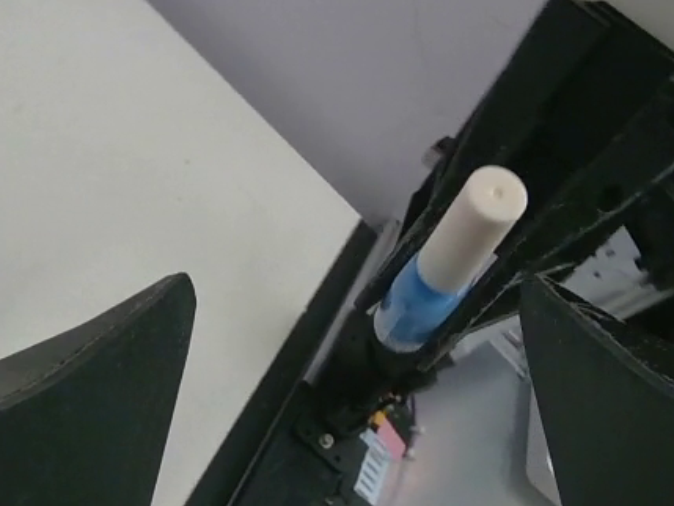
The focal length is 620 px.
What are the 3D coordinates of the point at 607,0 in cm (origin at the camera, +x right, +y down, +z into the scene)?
(9.5, -8.9, 20.7)

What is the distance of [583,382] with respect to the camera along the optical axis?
10.8 centimetres

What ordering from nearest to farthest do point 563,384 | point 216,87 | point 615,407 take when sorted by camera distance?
point 615,407 → point 563,384 → point 216,87

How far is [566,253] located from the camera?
213mm

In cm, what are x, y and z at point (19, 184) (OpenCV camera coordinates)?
(-27.7, -6.0, 54.5)

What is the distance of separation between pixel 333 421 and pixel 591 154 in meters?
0.46

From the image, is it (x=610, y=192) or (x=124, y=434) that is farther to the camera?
(x=610, y=192)

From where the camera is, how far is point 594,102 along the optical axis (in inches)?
8.33

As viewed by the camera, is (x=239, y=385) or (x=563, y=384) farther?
(x=239, y=385)

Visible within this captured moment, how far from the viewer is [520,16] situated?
0.69 metres

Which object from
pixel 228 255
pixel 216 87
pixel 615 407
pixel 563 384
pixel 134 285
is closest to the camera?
pixel 615 407

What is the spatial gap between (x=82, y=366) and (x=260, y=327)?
549 mm

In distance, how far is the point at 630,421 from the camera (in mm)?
89

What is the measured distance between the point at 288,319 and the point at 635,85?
50.7 cm

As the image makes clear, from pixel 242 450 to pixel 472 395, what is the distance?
0.36m

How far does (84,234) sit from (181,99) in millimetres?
247

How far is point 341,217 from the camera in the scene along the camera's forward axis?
824mm

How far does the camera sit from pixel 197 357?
57.5cm

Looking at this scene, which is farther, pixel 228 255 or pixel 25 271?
pixel 228 255

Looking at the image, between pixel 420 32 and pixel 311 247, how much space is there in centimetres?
29.6

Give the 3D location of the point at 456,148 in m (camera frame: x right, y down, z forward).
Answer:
(0.043, -0.037, 0.218)

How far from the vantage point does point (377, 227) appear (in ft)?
2.92

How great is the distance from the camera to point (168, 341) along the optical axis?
0.14 m
